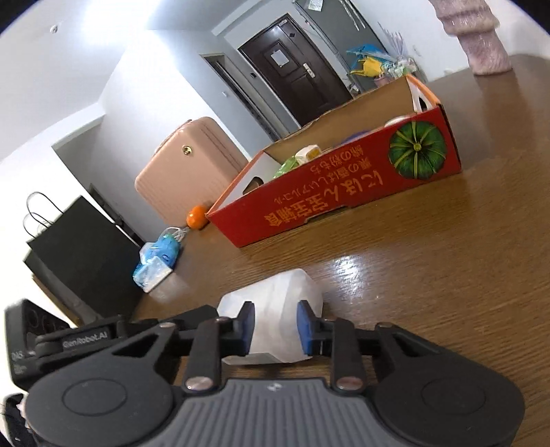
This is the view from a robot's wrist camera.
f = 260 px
Check: the pink suitcase located at (x=186, y=169) nearer than 0.3 m to camera?
[A] Yes [B] No
=> [B] No
In this picture, how far from the camera is pixel (x=149, y=232)?
[A] 1.15 m [B] 2.16 m [C] 4.07 m
=> [C] 4.07 m
does the blue tissue pack located at (x=158, y=258) exceed 1 m in distance from the camera
[A] No [B] Yes
=> [A] No
